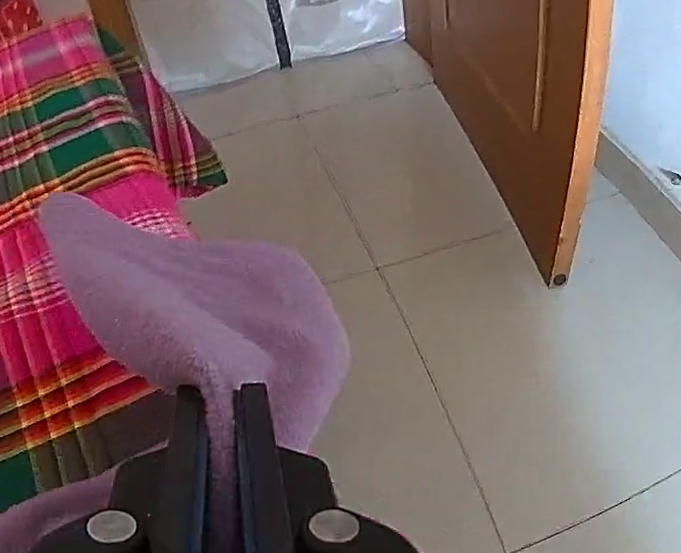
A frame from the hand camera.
* **the garment at (199, 309) vs the point at (179, 57) nearer camera:** The garment at (199, 309)
* **the point at (551, 79) distance to camera:** 93 cm
* **the point at (404, 359) depth (from camera):** 106 cm
* **the point at (478, 306) to the point at (40, 182) depth separation:** 81 cm
* **estimated 3D distance, the garment at (199, 309) to the point at (575, 261):** 114 cm
* **point-to-point distance the point at (404, 359)–the point at (179, 57):** 113 cm
